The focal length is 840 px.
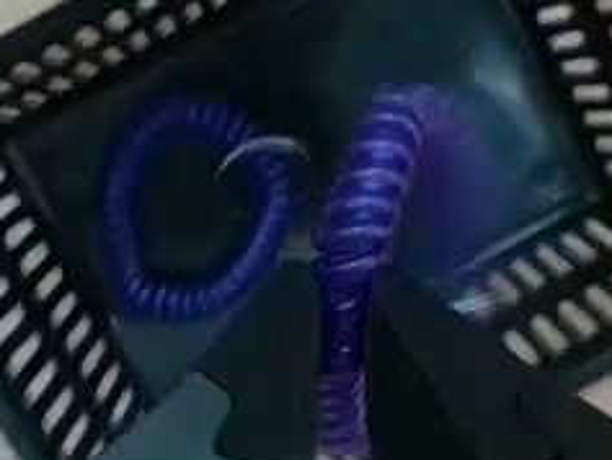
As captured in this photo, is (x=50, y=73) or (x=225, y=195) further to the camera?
(x=225, y=195)

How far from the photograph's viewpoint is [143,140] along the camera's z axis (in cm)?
19.5

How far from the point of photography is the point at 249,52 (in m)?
0.202

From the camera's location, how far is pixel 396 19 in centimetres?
20.5

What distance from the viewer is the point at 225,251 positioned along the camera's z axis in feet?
0.691

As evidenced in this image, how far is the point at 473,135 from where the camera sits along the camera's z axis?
0.212 meters

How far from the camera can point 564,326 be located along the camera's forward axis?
18.6 cm

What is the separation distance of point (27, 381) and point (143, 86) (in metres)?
0.073

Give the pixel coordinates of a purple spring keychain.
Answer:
(365, 218)

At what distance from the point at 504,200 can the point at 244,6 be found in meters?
0.082

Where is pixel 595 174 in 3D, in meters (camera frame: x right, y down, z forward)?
(0.073, -0.014, 0.214)

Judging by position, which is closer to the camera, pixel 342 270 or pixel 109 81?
pixel 342 270

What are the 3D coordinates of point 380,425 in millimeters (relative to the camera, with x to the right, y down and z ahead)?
(8, 21, 92)

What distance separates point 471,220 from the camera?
0.216 metres

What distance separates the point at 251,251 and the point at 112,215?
3.5 cm

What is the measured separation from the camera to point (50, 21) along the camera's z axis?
14.8 cm

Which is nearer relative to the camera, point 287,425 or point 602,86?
point 287,425

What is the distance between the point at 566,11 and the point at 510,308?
0.071 meters
